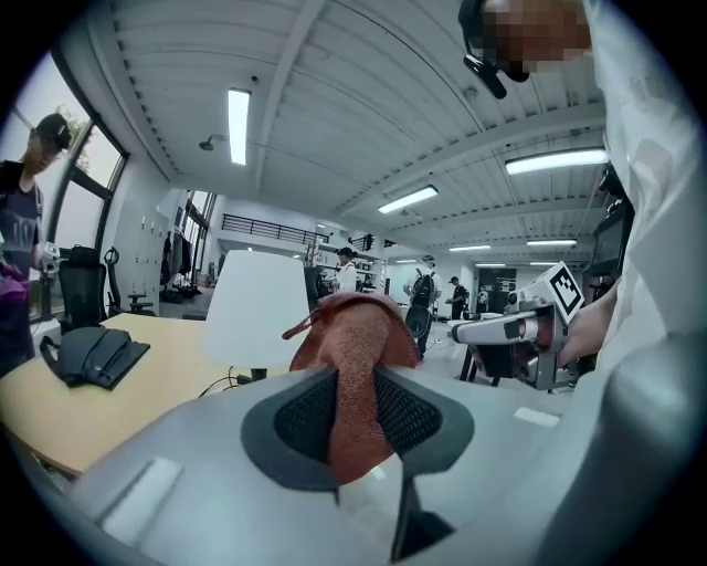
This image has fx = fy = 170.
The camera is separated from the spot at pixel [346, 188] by 294 centimetres.
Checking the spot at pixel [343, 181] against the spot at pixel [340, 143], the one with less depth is the spot at pixel [340, 143].
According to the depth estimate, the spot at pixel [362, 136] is 164 centimetres from the camera.
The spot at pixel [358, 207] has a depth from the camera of 329 centimetres.
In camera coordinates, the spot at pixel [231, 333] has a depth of 21 centimetres.
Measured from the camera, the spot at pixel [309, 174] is 253 centimetres away.
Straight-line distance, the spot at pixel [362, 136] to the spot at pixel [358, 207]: 166 centimetres.
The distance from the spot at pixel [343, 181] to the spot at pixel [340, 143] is 94 centimetres.
